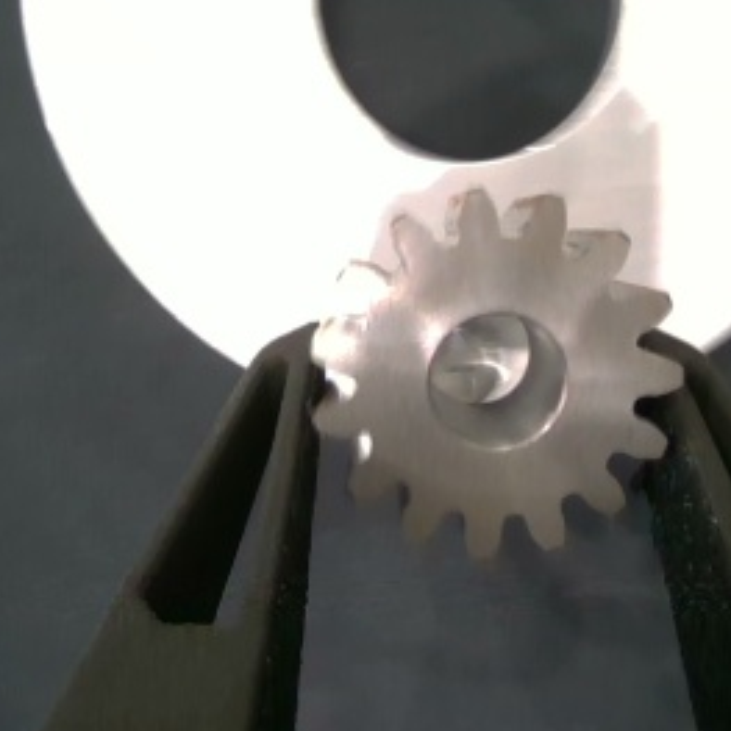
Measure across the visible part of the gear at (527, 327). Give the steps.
Real size ~ 3.7 cm
Edge pixels: (406, 501), (594, 232)
Apparent size = sqrt((594 - 406)**2 + (501 - 232)**2) = 328 px
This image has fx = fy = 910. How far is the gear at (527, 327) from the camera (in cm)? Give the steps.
Distance = focal length * real size / apparent size = 910 * 3.7 / 328 = 10.3 cm
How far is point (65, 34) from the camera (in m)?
0.143
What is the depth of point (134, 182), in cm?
14.8
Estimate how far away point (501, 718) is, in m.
0.176
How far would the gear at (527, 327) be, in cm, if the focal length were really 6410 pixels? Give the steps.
Distance = focal length * real size / apparent size = 6410 * 3.7 / 328 = 72.3 cm
